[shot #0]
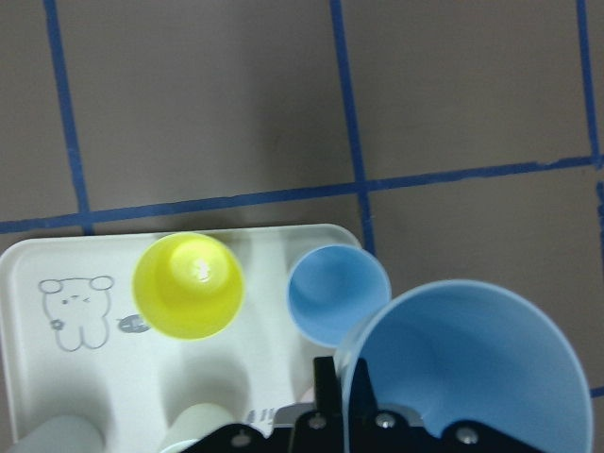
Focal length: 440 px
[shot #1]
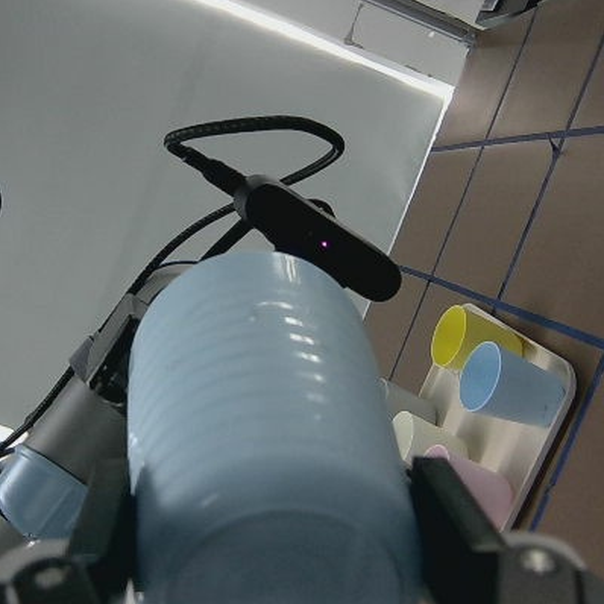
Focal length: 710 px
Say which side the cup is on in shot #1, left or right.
Right
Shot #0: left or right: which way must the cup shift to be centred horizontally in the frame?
Right
